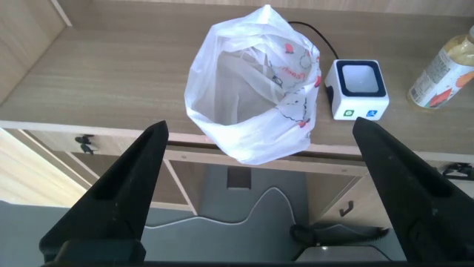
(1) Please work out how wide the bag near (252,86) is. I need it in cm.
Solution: 27.1 cm.
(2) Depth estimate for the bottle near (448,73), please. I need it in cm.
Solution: 43.3 cm.
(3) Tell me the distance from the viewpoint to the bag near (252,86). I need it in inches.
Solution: 20.9 in.
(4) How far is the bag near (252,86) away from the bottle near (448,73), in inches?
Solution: 14.0 in.
